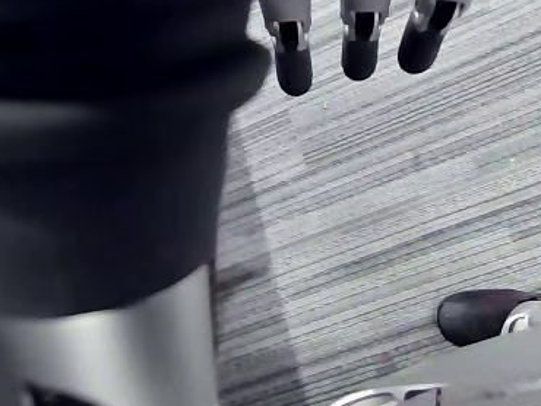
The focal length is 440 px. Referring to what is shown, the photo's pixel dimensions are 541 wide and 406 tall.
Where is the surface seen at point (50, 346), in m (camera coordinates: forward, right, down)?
(0.075, -0.035, 0.023)

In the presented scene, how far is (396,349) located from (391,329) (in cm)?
2.7

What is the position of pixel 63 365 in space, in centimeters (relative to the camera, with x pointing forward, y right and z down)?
(7.6, -3.3, 2.6)

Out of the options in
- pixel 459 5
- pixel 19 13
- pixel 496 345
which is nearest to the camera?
pixel 19 13

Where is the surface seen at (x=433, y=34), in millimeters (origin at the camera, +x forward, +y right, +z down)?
(146, 56, -58)

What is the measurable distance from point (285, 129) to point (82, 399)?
2.295ft

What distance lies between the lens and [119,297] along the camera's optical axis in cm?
7.5

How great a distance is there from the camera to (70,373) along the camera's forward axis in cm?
7.7

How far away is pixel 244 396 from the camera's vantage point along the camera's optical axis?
672mm

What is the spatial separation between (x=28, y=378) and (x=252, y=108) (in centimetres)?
74.2

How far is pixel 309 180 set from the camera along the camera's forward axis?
0.716 m

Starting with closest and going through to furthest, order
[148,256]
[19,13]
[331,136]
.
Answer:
[19,13]
[148,256]
[331,136]

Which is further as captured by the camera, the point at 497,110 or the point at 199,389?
the point at 497,110

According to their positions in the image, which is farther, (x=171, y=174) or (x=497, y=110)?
(x=497, y=110)

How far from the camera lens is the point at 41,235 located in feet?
0.217

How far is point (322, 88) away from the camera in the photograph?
74.9 centimetres

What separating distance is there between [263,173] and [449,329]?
0.371 meters

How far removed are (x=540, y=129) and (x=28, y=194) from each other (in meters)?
0.689

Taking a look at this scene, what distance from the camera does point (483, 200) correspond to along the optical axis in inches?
24.00

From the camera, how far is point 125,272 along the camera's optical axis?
0.235ft

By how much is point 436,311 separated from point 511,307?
10.4 cm

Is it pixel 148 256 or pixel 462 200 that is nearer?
pixel 148 256

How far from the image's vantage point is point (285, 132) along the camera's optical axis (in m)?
0.755
